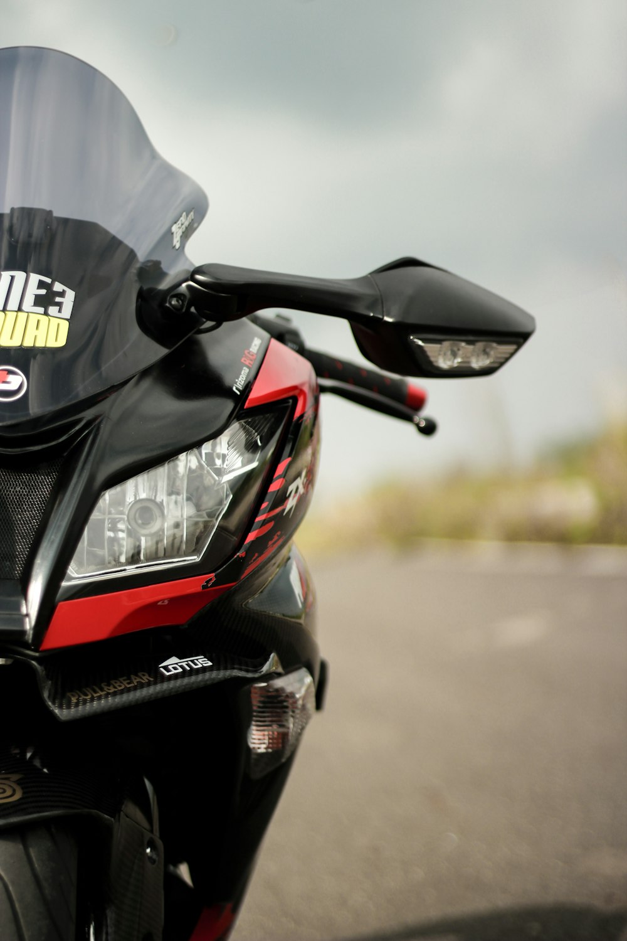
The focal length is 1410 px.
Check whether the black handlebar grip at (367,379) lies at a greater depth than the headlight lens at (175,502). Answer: yes
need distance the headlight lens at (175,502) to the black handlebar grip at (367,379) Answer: roughly 453 mm
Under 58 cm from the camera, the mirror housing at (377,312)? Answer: no
